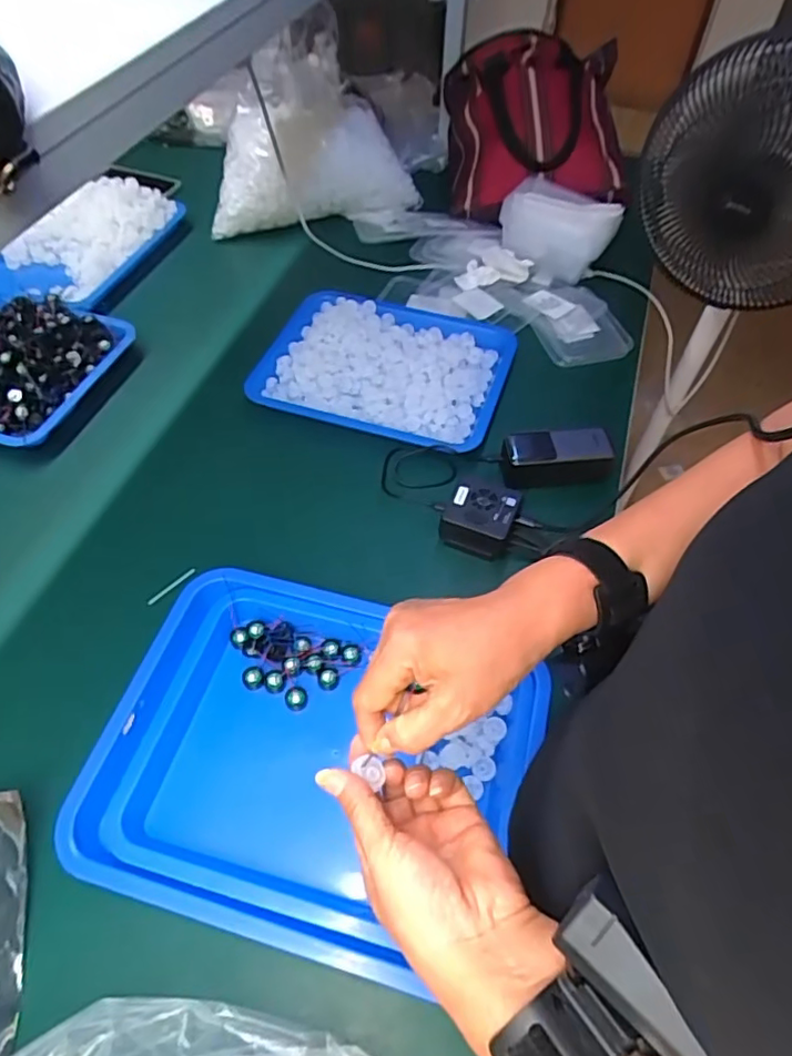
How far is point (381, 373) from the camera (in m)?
0.83
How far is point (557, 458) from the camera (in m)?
0.73
